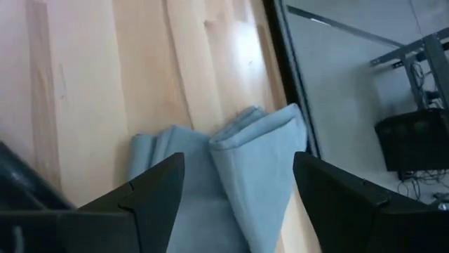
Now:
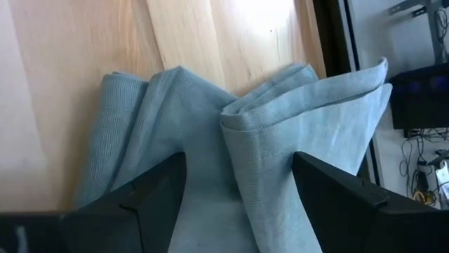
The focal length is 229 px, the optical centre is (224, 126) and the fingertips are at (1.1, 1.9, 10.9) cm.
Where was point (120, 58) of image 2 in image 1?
[166, 105]
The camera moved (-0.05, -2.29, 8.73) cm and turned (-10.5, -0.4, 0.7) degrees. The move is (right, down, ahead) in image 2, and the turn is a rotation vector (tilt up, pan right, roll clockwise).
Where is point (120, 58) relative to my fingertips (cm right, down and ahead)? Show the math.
Same point in image 1: (166, 105)
Lens distortion: small
Corrected for the turn = (166, 105) rotated by (10.5, 0.4, -0.7) degrees = (165, 62)
Shift in x = 165 − 120 = 45 px
Pixels from centre = 165 − 224 = -59 px
Depth = (focal length × move right − pixels from centre × move ahead) / shift = (229 × (-0.05) − (-59) × 8.73) / 45 = (-11.45 − (-515.07)) / 45 = 503.62 / 45 = 11.2 cm
Right of the camera = (x − centre x) × depth / focal length = (120 − 224) × 11.2 / 229 = -5.1 cm
Down from the camera = (y − centre y) × depth / focal length = (58 − 126) × 11.2 / 229 = -3.3 cm
From the fingertips = (right, down, depth) − fingertips = (-5.1, -3.3, 11.2) − (1.1, 1.9, 10.9) = (-6.2, -5.2, 0.3) cm
If I closed now, would that point be between the fingertips? no
